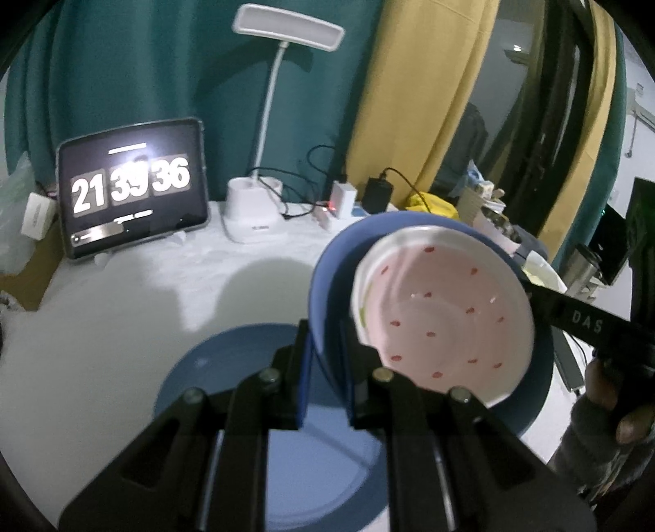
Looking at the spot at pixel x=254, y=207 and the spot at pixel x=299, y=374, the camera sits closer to the spot at pixel x=299, y=374.
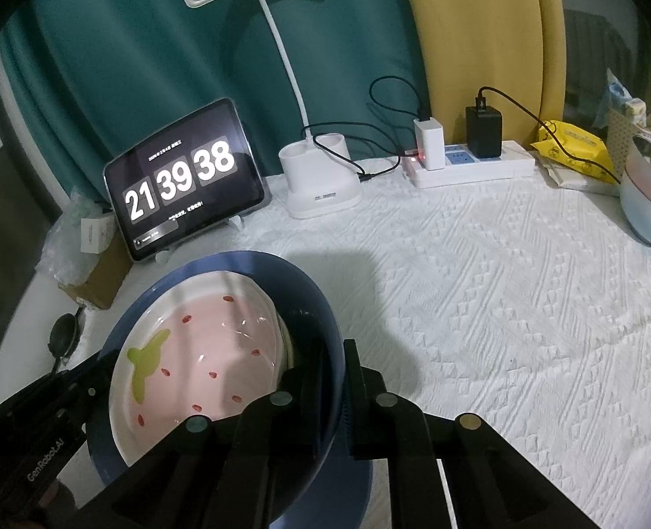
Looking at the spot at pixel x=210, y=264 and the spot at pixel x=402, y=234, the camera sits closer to the spot at pixel x=210, y=264.
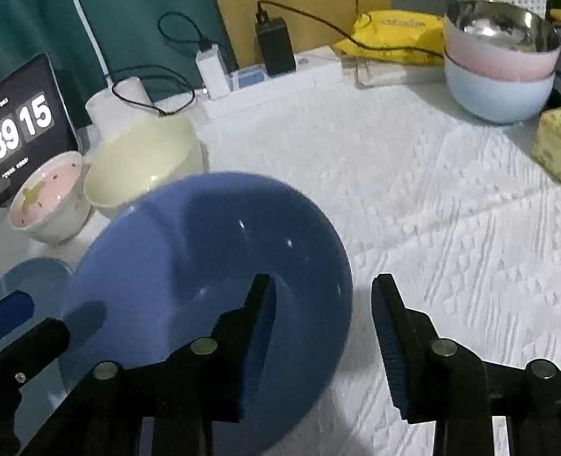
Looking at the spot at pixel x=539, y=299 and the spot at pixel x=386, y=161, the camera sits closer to the spot at pixel x=539, y=299.
